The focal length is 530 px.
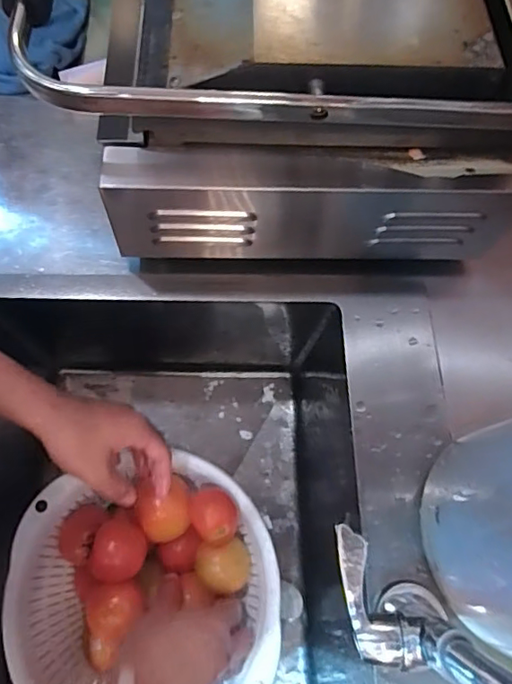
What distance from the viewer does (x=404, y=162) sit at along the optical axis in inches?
14.03

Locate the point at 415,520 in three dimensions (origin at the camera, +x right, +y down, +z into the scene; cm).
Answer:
(11.2, 12.1, 40.8)

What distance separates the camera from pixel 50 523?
1.677ft

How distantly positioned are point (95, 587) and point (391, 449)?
0.937 feet

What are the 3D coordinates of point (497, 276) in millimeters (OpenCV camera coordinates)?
(217, -62, 488)

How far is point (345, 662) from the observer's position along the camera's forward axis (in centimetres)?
56.2

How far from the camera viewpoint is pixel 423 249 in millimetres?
434

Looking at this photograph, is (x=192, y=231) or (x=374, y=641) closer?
(x=374, y=641)

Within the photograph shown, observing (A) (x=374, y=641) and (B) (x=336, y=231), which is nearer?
(A) (x=374, y=641)

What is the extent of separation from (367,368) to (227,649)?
0.826ft

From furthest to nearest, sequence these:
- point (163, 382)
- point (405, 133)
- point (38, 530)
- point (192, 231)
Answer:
point (163, 382) > point (38, 530) > point (192, 231) > point (405, 133)

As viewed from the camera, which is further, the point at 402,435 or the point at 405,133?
the point at 402,435

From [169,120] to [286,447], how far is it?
0.41m

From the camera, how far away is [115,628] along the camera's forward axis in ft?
1.62

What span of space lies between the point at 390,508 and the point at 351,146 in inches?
10.14

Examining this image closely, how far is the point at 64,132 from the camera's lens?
0.48 m

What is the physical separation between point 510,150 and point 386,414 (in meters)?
0.21

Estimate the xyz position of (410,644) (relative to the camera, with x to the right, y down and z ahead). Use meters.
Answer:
(0.088, 0.169, 0.345)

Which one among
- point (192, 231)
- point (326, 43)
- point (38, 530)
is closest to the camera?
point (326, 43)

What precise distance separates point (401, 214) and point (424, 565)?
0.24m

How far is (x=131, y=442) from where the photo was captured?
431 millimetres

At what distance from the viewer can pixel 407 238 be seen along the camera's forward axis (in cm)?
41.3

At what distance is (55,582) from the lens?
0.53m
